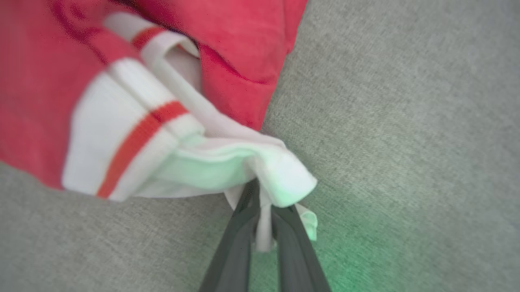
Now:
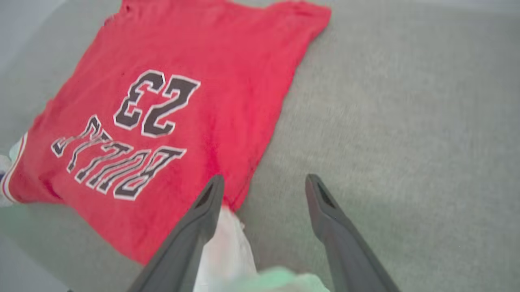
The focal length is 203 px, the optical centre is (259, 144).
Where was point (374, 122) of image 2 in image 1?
[399, 153]
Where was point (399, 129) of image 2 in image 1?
[437, 180]
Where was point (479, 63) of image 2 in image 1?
out of view
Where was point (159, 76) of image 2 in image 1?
out of view
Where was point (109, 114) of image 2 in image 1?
out of view
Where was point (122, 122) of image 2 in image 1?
out of view
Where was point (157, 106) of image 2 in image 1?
out of view
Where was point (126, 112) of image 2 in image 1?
out of view
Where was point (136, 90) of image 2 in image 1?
out of view
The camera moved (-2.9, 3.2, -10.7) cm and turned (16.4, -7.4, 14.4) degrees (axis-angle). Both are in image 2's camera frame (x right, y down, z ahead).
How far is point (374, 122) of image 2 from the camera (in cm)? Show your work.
In image 1: (399, 153)
Lens distortion: small
Corrected for the turn = (399, 153) rotated by (-16.4, 7.4, -14.4) degrees = (452, 172)
Disparity in x = 452 - 374 = 78 px
Pixels from centre = 452 - 259 = 193 px
Depth = (focal length * move right - pixels from centre * move ahead) / disparity = (203 * (-2.9) - 193 * (-10.7)) / 78 = (-588.7 - (-2065.1)) / 78 = 1476.4 / 78 = 18.9 cm
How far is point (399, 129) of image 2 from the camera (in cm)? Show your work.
In image 1: (437, 180)
Lens distortion: small
Corrected for the turn = (437, 180) rotated by (-16.4, 7.4, -14.4) degrees = (517, 193)
Disparity in x = 517 - 399 = 118 px
Pixels from centre = 517 - 259 = 258 px
Depth = (focal length * move right - pixels from centre * move ahead) / disparity = (203 * (-2.9) - 258 * (-10.7)) / 118 = (-588.7 - (-2760.6)) / 118 = 2171.9 / 118 = 18.4 cm
